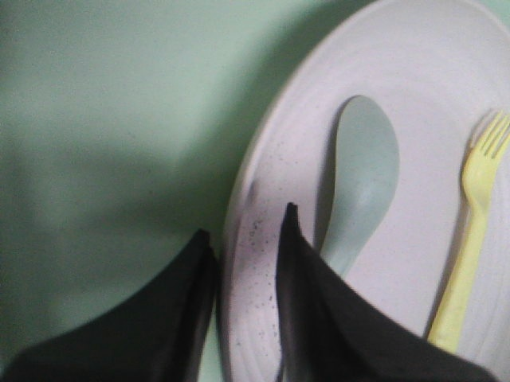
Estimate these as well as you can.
Prompt: If arms enter from the left and right edges of the photo and the nearer arm always does the grasp, should the left arm take the plate at 429,59?
a) no
b) yes
Response: a

Prompt: Would a gripper starting at the right edge of the image have less or more risk of hitting the plate at 429,59 than one at the left edge?
a) more
b) less
Response: a

